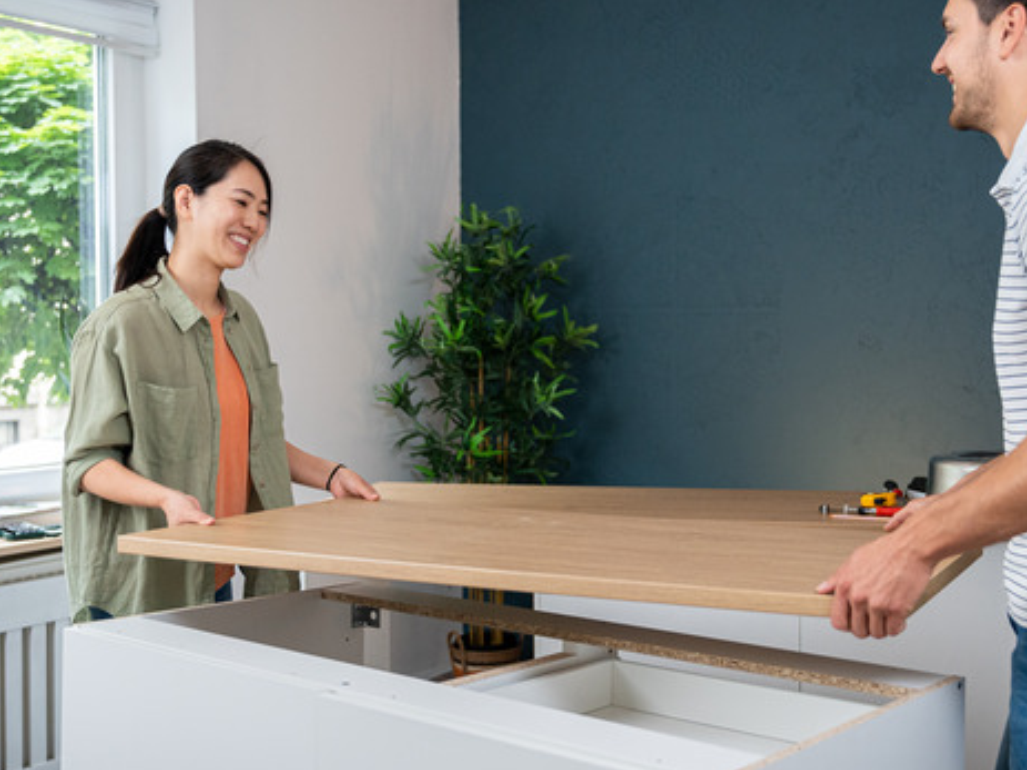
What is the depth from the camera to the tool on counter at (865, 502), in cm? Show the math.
Edge pixels: (823, 516), (904, 488)
Actual size parallel to the image plane ≈ 17.2 cm
Apparent size = √((904 - 823)² + (516 - 488)²) = 86 px
Focal length ≈ 1250 px
Distance = focal length × actual size / apparent size = 1250 × 17.2 / 86 = 250.0 cm
